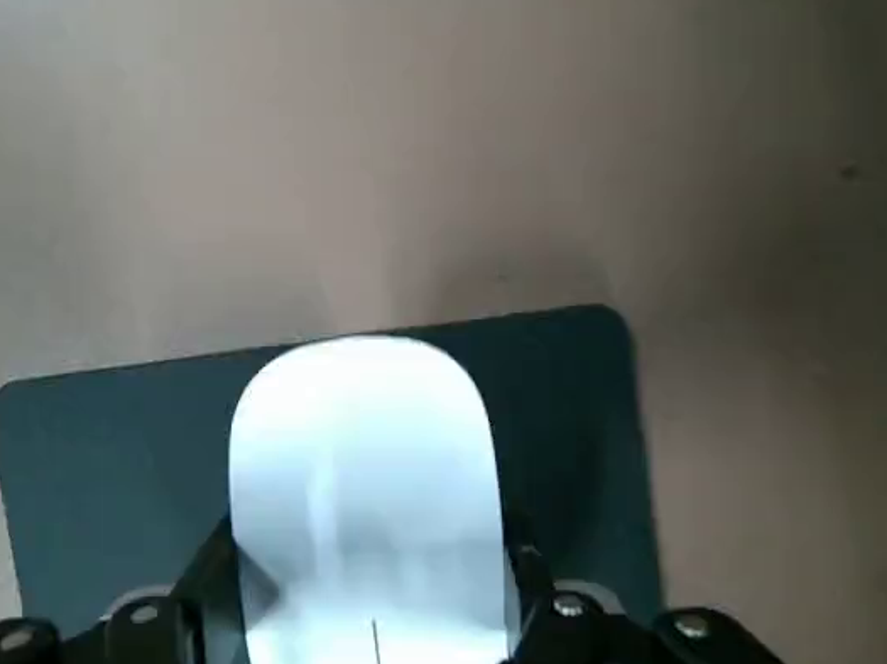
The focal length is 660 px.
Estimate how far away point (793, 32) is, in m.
0.188
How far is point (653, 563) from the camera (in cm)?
19.8
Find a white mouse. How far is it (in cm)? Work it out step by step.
Pixel: (367, 492)
Endpoints: (239, 544), (501, 512)
Apparent span = sqrt((501 - 239)**2 + (544 - 512)**2) = 264 px
Actual span ~ 5.5 cm
Distance = focal length * actual span / apparent span = 660 * 5.5 / 264 = 13.8 cm
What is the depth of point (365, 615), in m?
0.138
